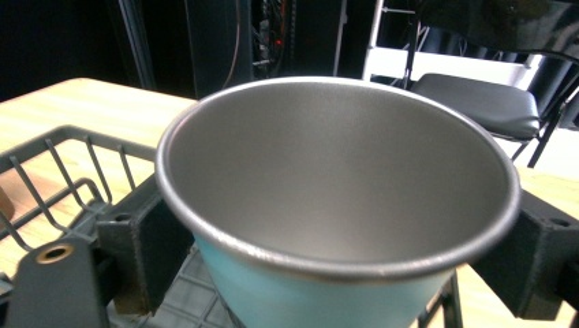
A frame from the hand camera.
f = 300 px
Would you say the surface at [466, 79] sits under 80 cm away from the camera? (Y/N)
N.
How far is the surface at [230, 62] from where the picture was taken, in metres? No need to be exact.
Looks like 1.42 m.
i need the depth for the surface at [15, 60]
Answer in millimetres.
Around 1053 mm.
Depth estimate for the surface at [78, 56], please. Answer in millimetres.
The surface at [78, 56] sits about 1238 mm away.
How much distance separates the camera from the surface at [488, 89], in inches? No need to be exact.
About 40 in from the camera.
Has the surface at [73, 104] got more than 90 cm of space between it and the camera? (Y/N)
N.
